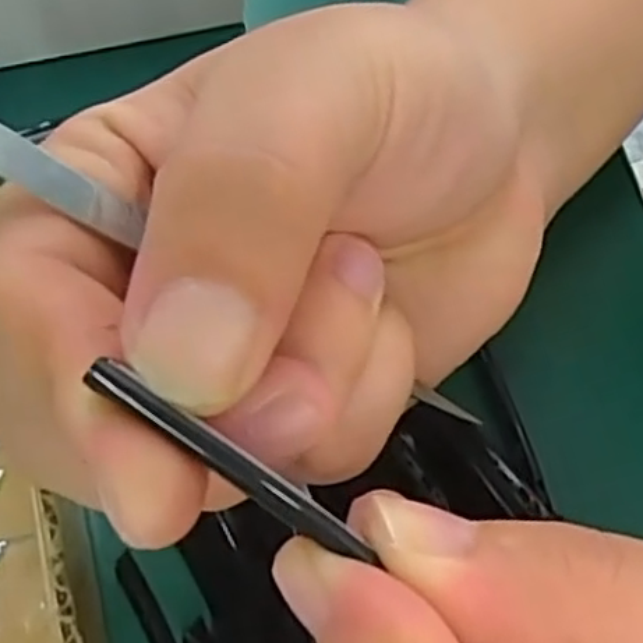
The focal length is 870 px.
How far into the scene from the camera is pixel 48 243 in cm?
11.4

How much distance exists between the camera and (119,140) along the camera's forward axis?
0.13m

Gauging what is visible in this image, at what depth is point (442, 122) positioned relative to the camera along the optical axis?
12.6 cm

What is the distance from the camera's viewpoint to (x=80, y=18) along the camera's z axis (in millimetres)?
293

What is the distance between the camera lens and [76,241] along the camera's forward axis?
0.12m

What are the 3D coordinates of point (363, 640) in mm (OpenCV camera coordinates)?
(4, 33, 94)

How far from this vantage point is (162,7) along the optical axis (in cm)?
30.0

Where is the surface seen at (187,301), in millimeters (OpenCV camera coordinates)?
(-15, -2, 95)

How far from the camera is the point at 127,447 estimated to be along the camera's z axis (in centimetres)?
9.1

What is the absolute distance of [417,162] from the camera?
4.91 inches

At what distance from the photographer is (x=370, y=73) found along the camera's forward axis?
0.12 metres
